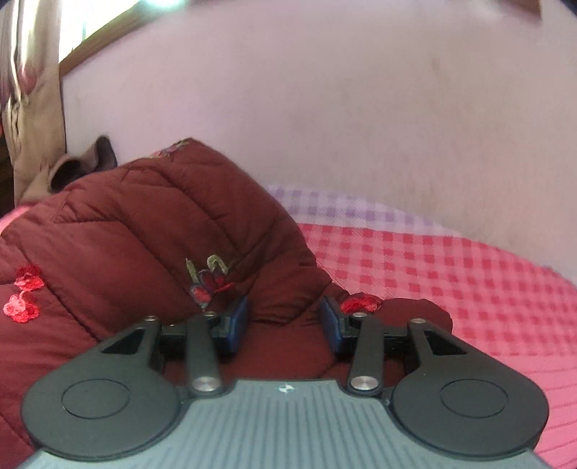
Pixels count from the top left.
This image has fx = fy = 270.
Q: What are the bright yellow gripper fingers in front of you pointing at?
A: The gripper fingers are black, not yellow; they point at the dark reddish-brown item.
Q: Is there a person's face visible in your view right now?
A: No, I can't see anyone's face.
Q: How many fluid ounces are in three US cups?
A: 24 fluid ounces.
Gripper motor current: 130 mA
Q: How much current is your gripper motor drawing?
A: 130 mA.
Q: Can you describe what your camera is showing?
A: A bulky, dark reddish-brown item with stitched seams and small embroidered flowers fills the middle of the view, with my black gripper fingers in front of it. Behind it is a pink and red checked fabric surface against a plain pale wall. At the upper left there is a bright patch and some hanging fabric.
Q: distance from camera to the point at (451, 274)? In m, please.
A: 0.268
